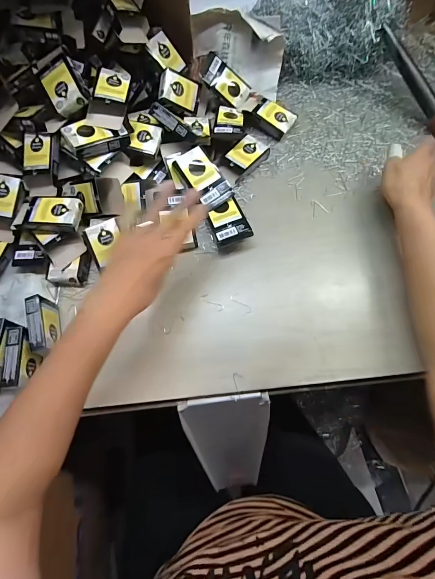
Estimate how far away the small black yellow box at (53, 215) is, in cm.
45.0
